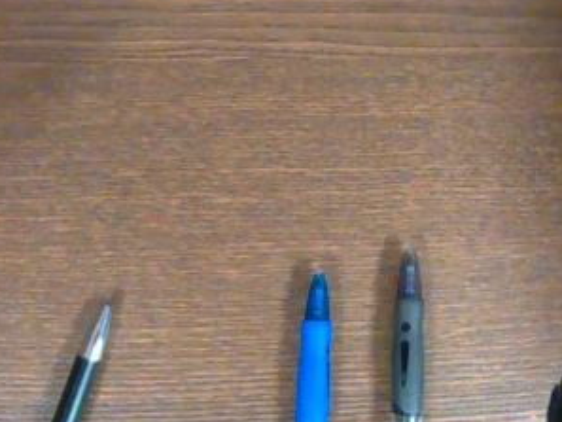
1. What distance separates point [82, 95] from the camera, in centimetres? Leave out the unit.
23.6
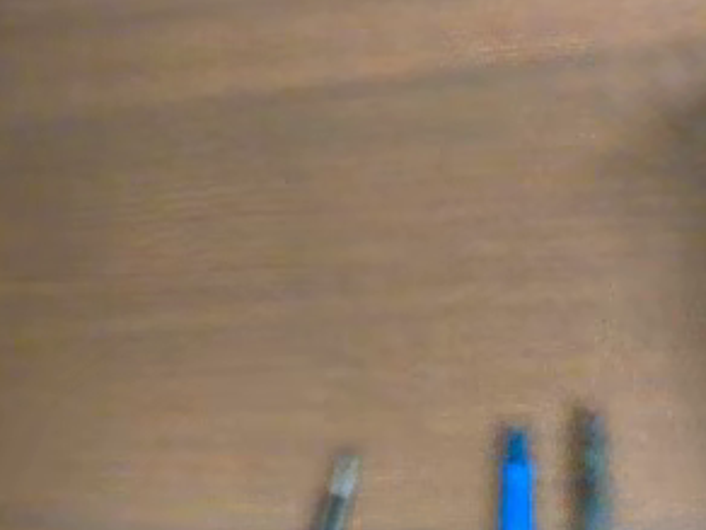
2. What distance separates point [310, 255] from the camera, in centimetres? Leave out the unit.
41.1
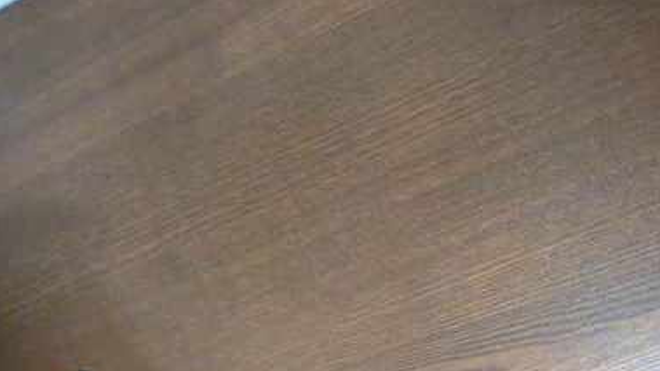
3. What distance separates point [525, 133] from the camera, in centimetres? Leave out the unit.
38.6
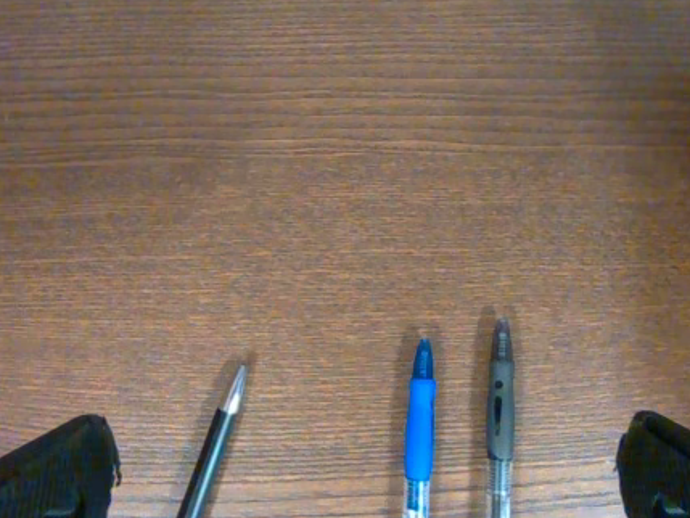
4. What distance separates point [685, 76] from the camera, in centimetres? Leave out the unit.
23.0
